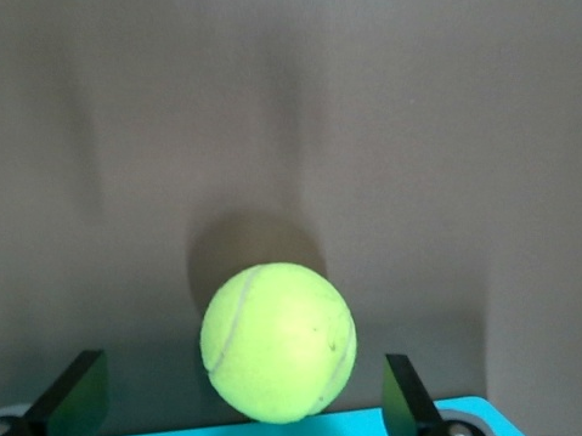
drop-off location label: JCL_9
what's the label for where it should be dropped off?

JCL_9

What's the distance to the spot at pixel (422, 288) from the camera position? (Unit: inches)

9.8 inches

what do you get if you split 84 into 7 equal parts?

each part is 12.

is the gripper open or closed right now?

it's open

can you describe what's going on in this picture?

a bright yellow-green ball sits between two dark gripper fingers that come in from the bottom of the view. behind it is a plain grey-brown surface with soft shadows on it. a strip of bright blue runs along the bottom edge.

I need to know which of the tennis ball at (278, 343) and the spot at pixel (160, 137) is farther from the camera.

The spot at pixel (160, 137)

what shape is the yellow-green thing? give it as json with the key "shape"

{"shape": "sphere"}

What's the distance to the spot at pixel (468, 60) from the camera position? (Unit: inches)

8.8 inches

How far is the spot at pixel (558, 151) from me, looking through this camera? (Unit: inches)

9.5 inches

